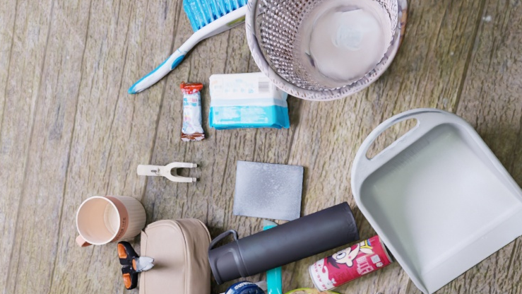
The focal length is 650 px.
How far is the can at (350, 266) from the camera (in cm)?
107.1
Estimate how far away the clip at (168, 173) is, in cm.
114.6
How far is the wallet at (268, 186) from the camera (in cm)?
111.5
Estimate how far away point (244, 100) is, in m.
1.052
